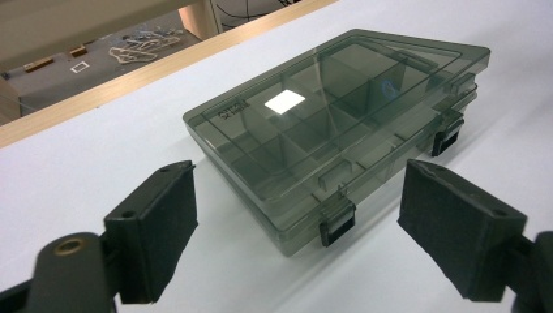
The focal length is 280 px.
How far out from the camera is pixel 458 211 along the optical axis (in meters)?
0.074

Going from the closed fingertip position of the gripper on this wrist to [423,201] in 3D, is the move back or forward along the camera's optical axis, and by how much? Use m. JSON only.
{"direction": "back", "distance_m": 0.026}

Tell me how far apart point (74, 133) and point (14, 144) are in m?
0.066

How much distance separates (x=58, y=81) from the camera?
5.788 feet

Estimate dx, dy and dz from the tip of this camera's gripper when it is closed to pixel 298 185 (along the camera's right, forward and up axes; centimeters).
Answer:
(0.2, 4.0, -0.8)

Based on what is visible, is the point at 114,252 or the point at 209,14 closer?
the point at 114,252

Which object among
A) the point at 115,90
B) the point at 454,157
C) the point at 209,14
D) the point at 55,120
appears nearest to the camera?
the point at 454,157

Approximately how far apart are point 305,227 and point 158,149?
0.574ft

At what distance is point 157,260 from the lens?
73 millimetres

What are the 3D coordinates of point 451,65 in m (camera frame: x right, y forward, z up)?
(0.128, 0.205, 0.066)

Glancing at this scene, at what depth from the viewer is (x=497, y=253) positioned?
6.6 centimetres

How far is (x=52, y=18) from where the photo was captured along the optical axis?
3.948 feet

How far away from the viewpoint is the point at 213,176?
0.241m

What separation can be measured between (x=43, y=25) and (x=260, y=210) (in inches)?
60.73

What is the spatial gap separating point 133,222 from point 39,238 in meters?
0.222

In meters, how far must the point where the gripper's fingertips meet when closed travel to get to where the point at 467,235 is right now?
0.059

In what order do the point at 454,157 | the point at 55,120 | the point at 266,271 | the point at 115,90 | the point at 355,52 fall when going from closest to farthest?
the point at 266,271 → the point at 454,157 → the point at 355,52 → the point at 55,120 → the point at 115,90

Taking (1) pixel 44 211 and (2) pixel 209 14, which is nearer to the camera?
(1) pixel 44 211

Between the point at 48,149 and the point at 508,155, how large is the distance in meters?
0.426

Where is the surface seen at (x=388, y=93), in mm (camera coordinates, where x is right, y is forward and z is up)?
(92, 232, 52)

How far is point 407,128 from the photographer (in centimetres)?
19.5

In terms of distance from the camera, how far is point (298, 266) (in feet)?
0.594

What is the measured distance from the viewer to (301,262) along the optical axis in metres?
0.183

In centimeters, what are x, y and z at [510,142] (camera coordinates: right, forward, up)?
(19.2, 23.1, 1.2)

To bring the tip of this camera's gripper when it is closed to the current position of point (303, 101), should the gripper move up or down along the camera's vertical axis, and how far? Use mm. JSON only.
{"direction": "up", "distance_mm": 54}

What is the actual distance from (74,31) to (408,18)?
4.797ft

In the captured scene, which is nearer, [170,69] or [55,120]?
[55,120]
